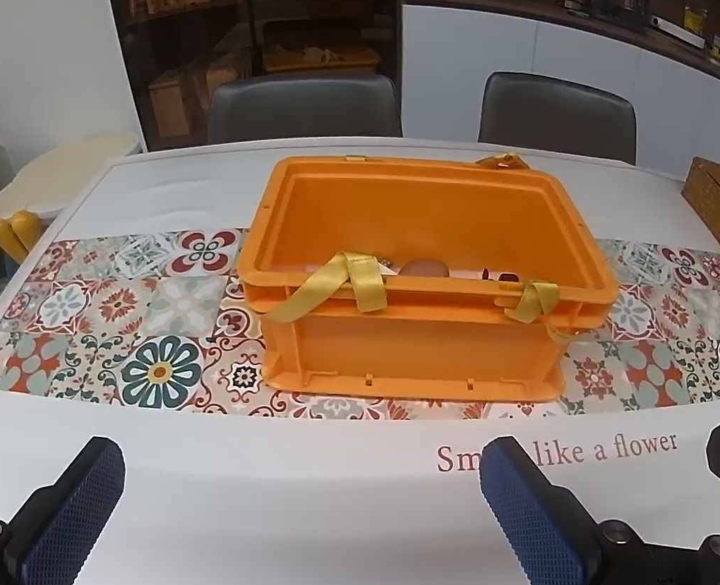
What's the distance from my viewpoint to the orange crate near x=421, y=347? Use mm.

358 mm.

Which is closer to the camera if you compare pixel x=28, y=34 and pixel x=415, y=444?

Pixel x=415, y=444.

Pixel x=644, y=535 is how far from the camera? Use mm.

287 mm.

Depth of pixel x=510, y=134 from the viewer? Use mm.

821 mm.

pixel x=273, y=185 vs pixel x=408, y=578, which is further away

Pixel x=273, y=185.

